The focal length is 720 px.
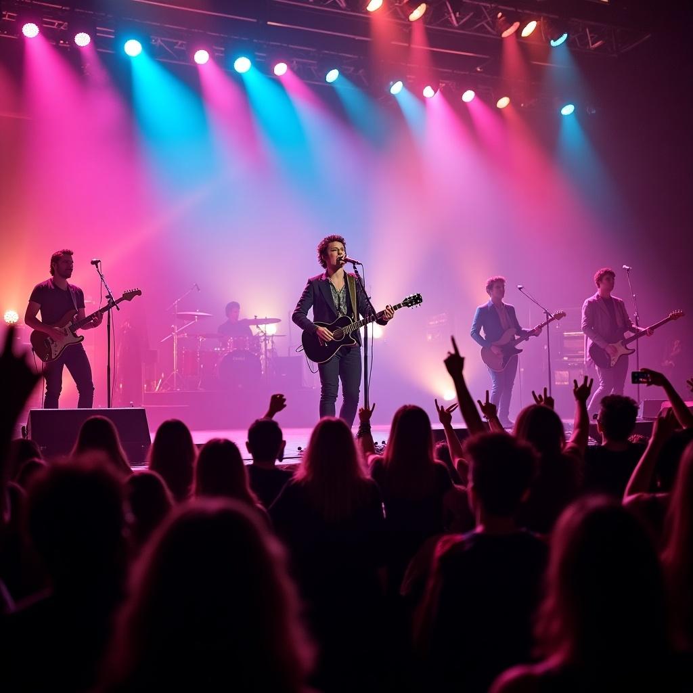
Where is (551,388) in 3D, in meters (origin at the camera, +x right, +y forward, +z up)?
(3.64, 12.74, -0.75)

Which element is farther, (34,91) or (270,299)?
(270,299)

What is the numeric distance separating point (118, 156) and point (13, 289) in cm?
299

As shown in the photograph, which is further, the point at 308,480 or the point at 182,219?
the point at 182,219

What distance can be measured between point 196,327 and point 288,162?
3.72 metres

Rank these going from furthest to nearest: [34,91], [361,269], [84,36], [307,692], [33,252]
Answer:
[361,269] > [33,252] > [34,91] > [84,36] > [307,692]

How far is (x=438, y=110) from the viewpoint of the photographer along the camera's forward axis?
41.9 ft

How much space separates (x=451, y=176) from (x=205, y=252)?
5.14 metres

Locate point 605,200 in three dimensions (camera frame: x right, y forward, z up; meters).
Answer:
(4.53, 12.60, 2.55)

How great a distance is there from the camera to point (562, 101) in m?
11.9

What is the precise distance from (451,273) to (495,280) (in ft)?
15.7

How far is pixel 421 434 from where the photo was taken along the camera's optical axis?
125 inches

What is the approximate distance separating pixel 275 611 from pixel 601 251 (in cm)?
1271

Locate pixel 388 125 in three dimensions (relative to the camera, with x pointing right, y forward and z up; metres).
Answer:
(0.76, 13.01, 3.99)

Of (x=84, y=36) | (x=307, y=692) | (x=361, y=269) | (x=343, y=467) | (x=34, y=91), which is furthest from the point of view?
(x=361, y=269)

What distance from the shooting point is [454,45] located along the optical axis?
10.6 meters

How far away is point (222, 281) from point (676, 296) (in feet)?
28.5

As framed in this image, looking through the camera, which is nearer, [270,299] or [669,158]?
[669,158]

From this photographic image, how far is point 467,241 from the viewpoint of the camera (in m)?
14.2

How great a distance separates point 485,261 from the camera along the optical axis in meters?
14.2

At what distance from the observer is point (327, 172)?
45.5 ft

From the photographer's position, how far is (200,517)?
1186 mm

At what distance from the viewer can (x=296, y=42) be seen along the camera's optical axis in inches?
400
